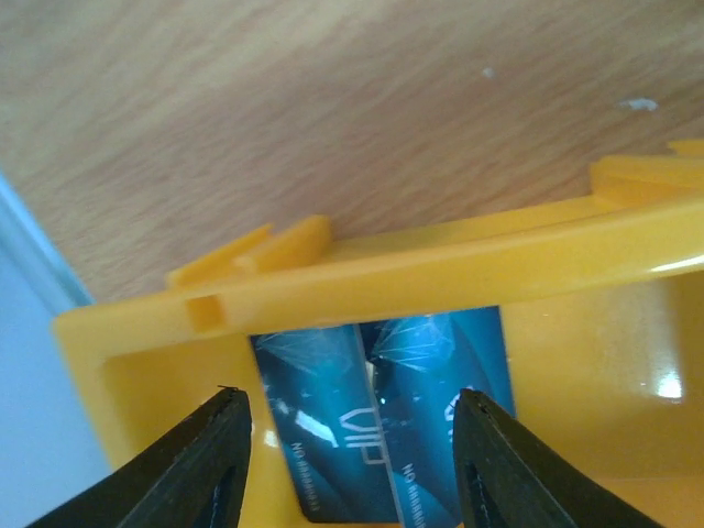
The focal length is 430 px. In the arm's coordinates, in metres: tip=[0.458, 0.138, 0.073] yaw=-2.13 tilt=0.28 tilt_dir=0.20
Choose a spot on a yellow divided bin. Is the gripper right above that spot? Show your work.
Yellow divided bin: at (595, 277)
Spot straight below the gripper: (370, 357)
Gap right in the picture ≈ 0.039 m
Gap up in the picture ≈ 0.039 m
Picture right, in the arm's axes = (cos(yaw), sin(yaw)) = (cos(-2.13), sin(-2.13)) = (-0.531, -0.848)
Picture up, in the arm's axes = (-sin(yaw), cos(yaw)) = (0.848, -0.531)
Move = gap right × picture right + gap up × picture up = 0.039 × (-0.531, -0.848) + 0.039 × (0.848, -0.531) = (0.012, -0.054) m
Target = tip + move = (0.458, 0.138) + (0.012, -0.054) = (0.470, 0.084) m
Length of the move = √(0.012² + (-0.054)²) = 0.055 m
Lined up (within 0.02 m)? 0.055 ≥ 0.02, so no
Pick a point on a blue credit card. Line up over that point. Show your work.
Blue credit card: at (311, 367)
Spot straight below the gripper: (370, 357)
Gap right in the picture ≈ -0.018 m
Gap up in the picture ≈ -0.008 m
Picture right, in the arm's axes = (cos(yaw), sin(yaw)) = (cos(-2.13), sin(-2.13)) = (-0.531, -0.848)
Picture up, in the arm's axes = (-sin(yaw), cos(yaw)) = (0.848, -0.531)
Move = gap right × picture right + gap up × picture up = -0.018 × (-0.531, -0.848) + (-0.008) × (0.848, -0.531) = (0.003, 0.020) m
Target = tip + move = (0.458, 0.138) + (0.003, 0.020) = (0.461, 0.158) m
Length of the move = √(0.003² + 0.020²) = 0.02022 m
Lined up already (within 0.02 m)? 0.02022 ≥ 0.02, so no
